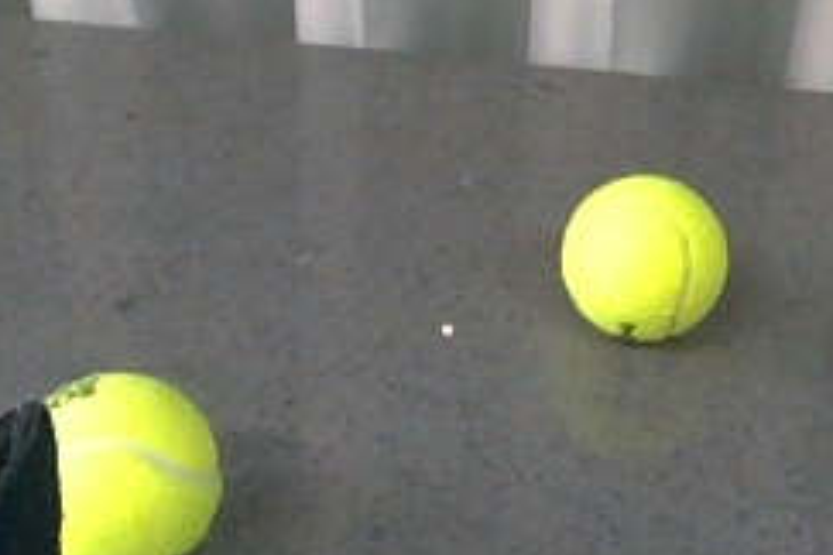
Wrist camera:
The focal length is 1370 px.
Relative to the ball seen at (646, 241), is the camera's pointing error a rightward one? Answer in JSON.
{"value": "no"}

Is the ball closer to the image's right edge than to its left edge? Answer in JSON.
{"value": "yes"}

